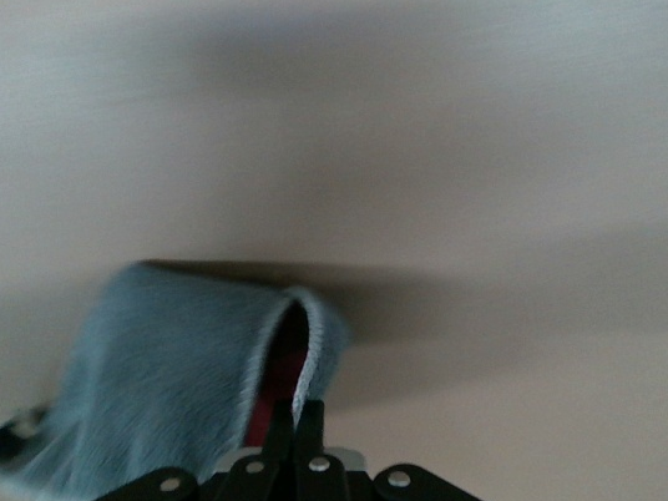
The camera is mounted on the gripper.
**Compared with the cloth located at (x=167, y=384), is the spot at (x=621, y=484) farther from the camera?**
Yes

